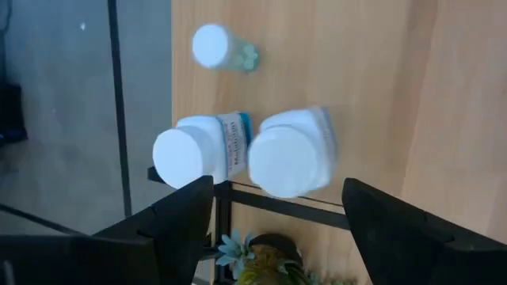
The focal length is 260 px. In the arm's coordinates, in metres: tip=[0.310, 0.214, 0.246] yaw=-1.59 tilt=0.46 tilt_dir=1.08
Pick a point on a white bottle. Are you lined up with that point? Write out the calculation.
White bottle: at (293, 153)
Where the gripper would land: (295, 174)
Offset right in the image ~ -0.002 m
Offset up in the image ~ 0.011 m
Image right, in the arm's axes = (cos(yaw), sin(yaw)) = (cos(-1.59), sin(-1.59)) = (-0.019, -1.000)
Image up, in the arm's axes = (-sin(yaw), cos(yaw)) = (1.000, -0.019)
Move = offset right * image right + offset up * image up = -0.002 * (-0.019, -1.000) + 0.011 * (1.000, -0.019) = (0.011, 0.002) m
Goal = tip + move = (0.310, 0.214) + (0.011, 0.002) = (0.321, 0.216) m
Distance to move = sqrt(0.011**2 + 0.002**2) = 0.011 m
Lined up (within 0.02 m)? 0.011 < 0.02, so yes
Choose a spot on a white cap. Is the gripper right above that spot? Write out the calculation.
White cap: at (184, 157)
Where the gripper would land: (295, 174)
Offset right in the image ~ -0.069 m
Offset up in the image ~ 0.005 m
Image right, in the arm's axes = (cos(yaw), sin(yaw)) = (cos(-1.59), sin(-1.59)) = (-0.019, -1.000)
Image up, in the arm's axes = (-sin(yaw), cos(yaw)) = (1.000, -0.019)
Move = offset right * image right + offset up * image up = -0.069 * (-0.019, -1.000) + 0.005 * (1.000, -0.019) = (0.006, 0.069) m
Goal = tip + move = (0.310, 0.214) + (0.006, 0.069) = (0.316, 0.283) m
Distance to move = sqrt(0.006**2 + 0.069**2) = 0.069 m
Lined up (within 0.02 m)? 0.069 >= 0.02, so no
